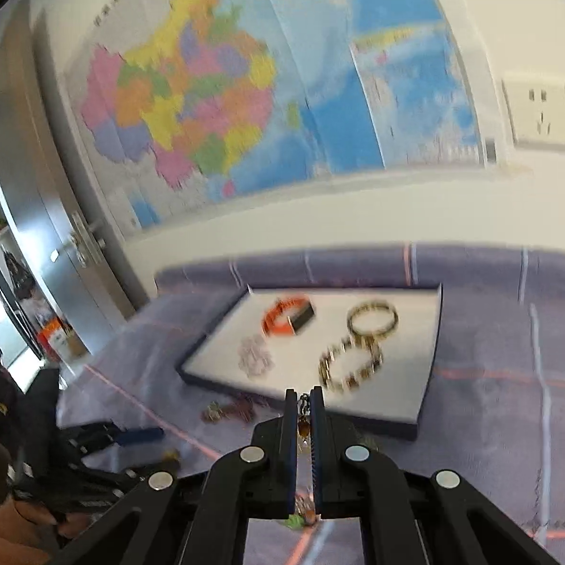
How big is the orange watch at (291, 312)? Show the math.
Physical size ≈ 7.3 cm
Edges: (268, 335), (307, 298)
Size in the image = √((307 − 268)² + (335 − 298)²) = 54 px
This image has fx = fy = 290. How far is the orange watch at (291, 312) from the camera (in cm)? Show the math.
Distance from the camera = focal length × physical size / size in the image = 290 × 7.3 / 54 = 39.2 cm
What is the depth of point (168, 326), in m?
0.504
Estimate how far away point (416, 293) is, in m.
0.333
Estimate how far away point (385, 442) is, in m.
0.223
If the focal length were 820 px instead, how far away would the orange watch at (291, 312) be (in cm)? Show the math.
Distance from the camera = focal length × physical size / size in the image = 820 × 7.3 / 54 = 110.9 cm
